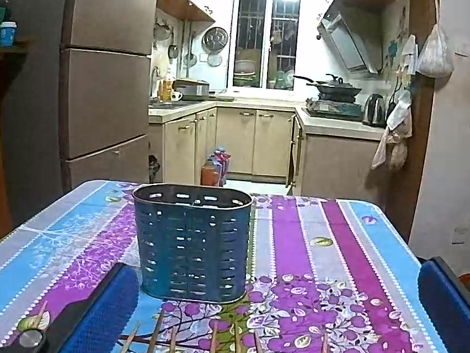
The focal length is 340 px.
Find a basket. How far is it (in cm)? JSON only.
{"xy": [192, 231], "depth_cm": 39.4}
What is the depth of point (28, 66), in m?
0.855
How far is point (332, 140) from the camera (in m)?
1.839
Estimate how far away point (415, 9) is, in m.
1.556
